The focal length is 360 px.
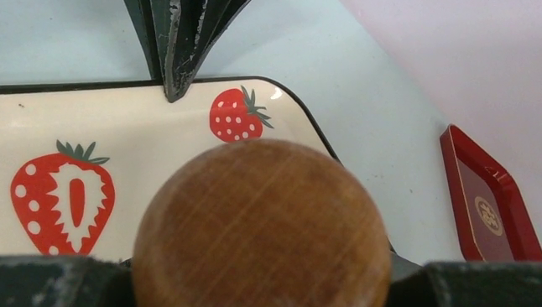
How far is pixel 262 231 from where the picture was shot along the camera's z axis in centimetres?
6.3

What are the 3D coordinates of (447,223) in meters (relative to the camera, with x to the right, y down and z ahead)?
(0.200, 0.080, 0.406)

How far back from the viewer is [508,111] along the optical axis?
0.543 m

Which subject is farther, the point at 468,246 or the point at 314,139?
the point at 468,246

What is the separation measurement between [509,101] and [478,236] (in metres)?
0.234

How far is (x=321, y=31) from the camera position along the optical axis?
18.77 inches

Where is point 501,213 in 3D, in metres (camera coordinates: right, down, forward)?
(0.331, 0.086, 0.512)

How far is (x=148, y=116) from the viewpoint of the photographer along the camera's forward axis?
23.4 centimetres

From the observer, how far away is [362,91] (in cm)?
45.6

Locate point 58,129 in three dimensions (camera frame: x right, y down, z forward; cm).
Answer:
(-11.4, -1.3, 19.3)

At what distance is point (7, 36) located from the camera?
21.1 centimetres

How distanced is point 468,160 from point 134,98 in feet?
1.661

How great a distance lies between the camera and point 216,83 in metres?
0.274

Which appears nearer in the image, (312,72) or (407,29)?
(312,72)

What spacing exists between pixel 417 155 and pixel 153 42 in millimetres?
353

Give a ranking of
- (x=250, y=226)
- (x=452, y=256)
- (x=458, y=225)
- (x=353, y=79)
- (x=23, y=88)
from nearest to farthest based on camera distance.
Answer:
(x=250, y=226)
(x=23, y=88)
(x=452, y=256)
(x=458, y=225)
(x=353, y=79)

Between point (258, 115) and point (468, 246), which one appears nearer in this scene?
point (258, 115)

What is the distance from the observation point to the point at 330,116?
37.8 centimetres

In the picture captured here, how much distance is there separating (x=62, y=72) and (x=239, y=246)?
21.0 centimetres

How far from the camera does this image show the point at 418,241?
352mm

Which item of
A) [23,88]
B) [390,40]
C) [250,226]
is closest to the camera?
[250,226]

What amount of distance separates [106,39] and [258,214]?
239 mm

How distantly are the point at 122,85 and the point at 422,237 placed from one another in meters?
0.307
